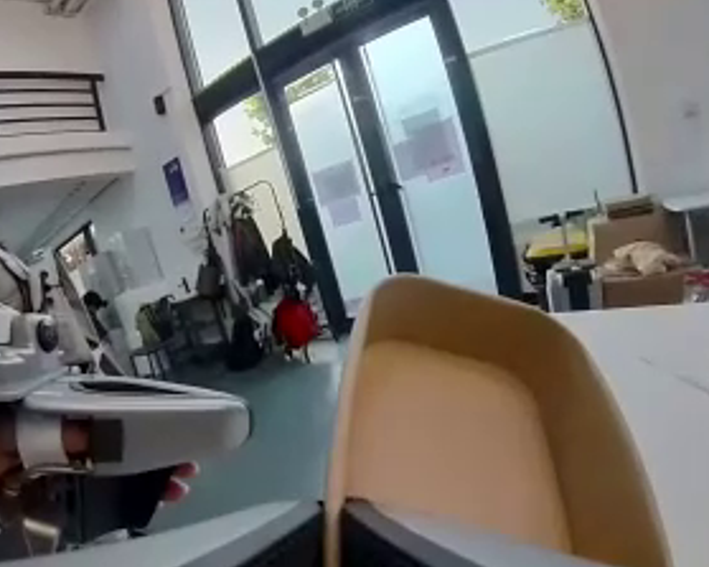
Q: If I drew a straight line from point column 227, row 219 to point column 318, row 247, how long would it be?
[1] 0.29 meters
[2] 0.85 meters
[3] 0.17 meters
[4] 0.49 meters
A: [2]
Q: Please report the distance between the lens and point column 227, row 219.
[1] 3.27 meters
[2] 5.26 meters
A: [1]
Q: Check if point column 466, row 240 is closer to camera than point column 318, row 247.
[1] No
[2] Yes
A: [2]
Q: Checking: how far is point column 649, row 420 from my camera right now?
[1] 0.15 meters
[2] 0.29 meters
[3] 0.08 meters
A: [2]
Q: Range to point column 153, row 222?
[1] 4.19 meters
[2] 0.88 meters
[3] 1.48 meters
[4] 2.49 meters
A: [1]
Q: What's the depth of point column 669, row 433 in this frame?
[1] 0.56 meters
[2] 1.21 meters
[3] 0.26 meters
[4] 2.58 meters
A: [3]
Q: the depth at point column 397, row 75?
[1] 2.82 meters
[2] 4.14 meters
A: [1]
Q: Find the distance between point column 669, row 433 and point column 466, row 240.
[1] 2.73 meters
[2] 1.26 meters
A: [1]
